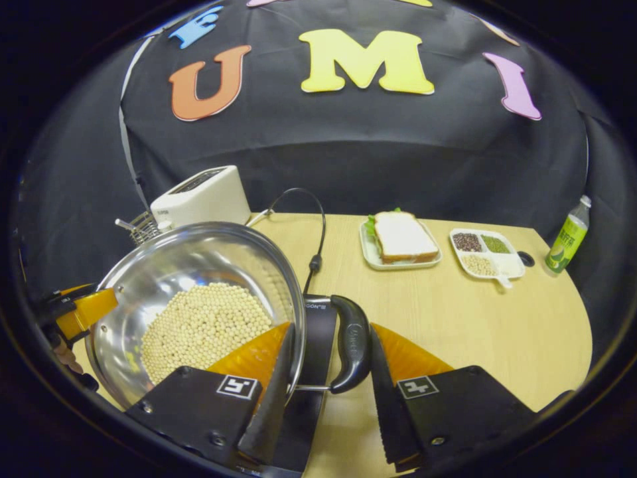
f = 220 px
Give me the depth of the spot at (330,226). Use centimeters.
Depth: 48.9 centimeters.
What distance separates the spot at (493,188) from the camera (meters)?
0.490 meters.
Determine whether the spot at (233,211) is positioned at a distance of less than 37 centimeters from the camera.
no
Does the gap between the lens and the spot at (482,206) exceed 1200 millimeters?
no
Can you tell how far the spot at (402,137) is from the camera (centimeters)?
49.0 centimeters from the camera.
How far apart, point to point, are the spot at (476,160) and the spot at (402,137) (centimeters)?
Close to 24.1 centimeters.
